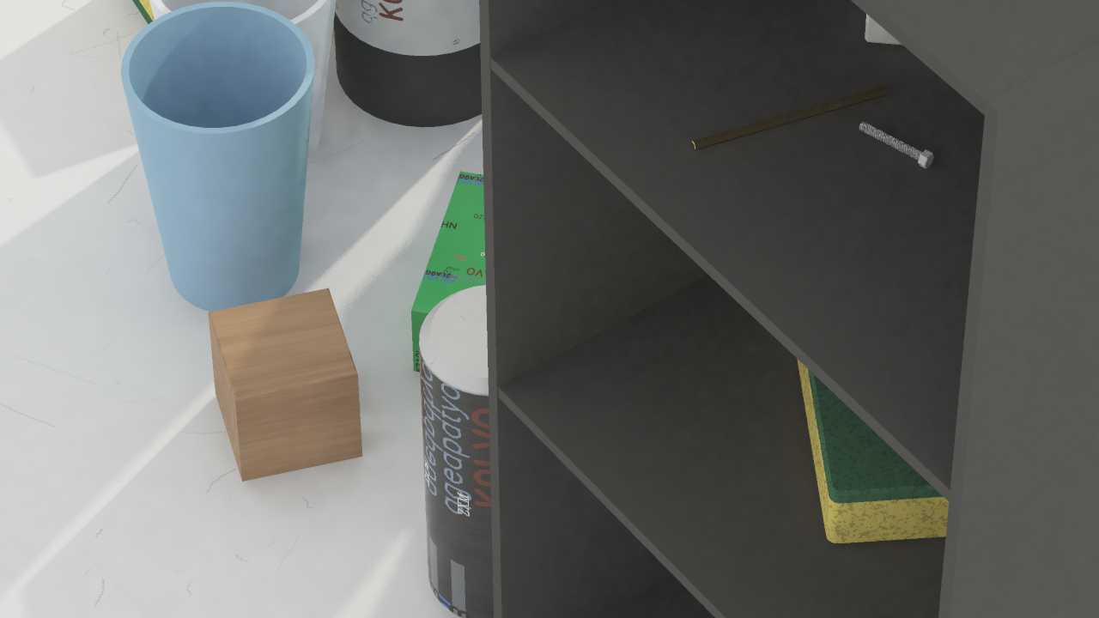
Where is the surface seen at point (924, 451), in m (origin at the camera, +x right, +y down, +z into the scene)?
(0.107, 0.041, 1.230)

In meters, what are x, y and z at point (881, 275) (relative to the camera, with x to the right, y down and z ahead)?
(0.099, -0.010, 1.278)

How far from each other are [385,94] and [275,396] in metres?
0.200

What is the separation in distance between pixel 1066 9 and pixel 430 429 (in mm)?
443

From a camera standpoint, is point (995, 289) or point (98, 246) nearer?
point (995, 289)

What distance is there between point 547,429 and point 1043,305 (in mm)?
299

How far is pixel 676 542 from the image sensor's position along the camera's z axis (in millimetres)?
1406

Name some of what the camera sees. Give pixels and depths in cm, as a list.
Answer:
- bolt (899, 145): 131.2 cm

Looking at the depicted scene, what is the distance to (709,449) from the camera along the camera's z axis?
143.4 cm

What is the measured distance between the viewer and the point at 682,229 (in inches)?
50.87

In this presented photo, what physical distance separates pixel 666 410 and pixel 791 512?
0.061m

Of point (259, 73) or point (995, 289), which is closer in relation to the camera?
point (995, 289)

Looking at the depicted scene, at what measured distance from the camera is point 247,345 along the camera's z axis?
1619 millimetres

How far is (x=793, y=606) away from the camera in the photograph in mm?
1387

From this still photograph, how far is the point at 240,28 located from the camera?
5.460 ft

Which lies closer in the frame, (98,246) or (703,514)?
(703,514)

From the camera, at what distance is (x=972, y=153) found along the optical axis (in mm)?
1314

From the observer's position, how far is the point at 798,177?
4.289 ft
